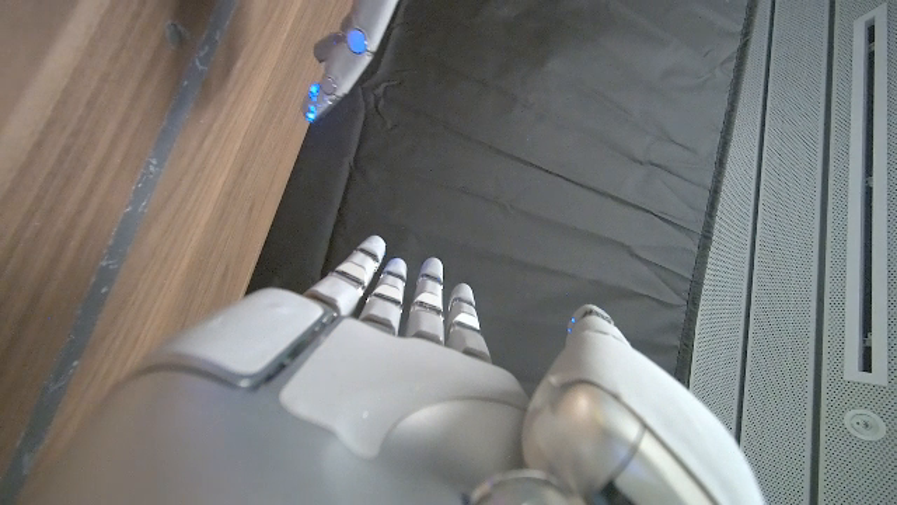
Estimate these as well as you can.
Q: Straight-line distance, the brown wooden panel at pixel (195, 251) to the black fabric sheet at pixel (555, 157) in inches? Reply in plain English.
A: Somewhere around 22.5 inches.
